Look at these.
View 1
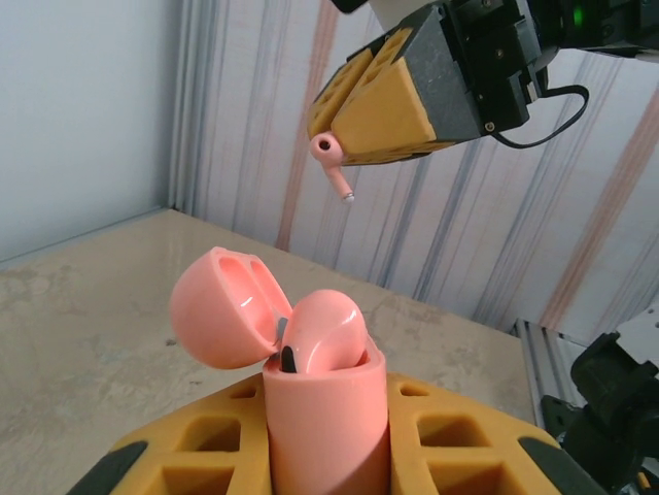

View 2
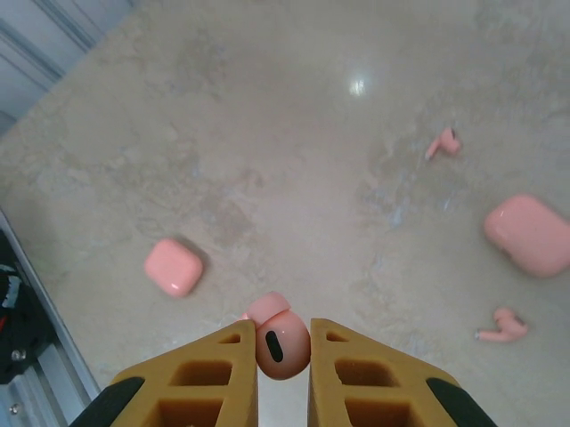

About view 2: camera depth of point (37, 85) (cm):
58.8
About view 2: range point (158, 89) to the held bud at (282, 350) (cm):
46.4
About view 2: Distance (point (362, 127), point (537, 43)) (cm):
18.0
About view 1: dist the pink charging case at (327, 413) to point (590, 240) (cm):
73.4
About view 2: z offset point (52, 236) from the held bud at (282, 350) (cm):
34.2
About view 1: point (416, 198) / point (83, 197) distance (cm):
61.0
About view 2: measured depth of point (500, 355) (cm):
24.8
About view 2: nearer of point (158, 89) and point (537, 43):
point (537, 43)
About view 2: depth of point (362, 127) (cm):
35.3
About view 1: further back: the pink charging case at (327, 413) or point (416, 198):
point (416, 198)
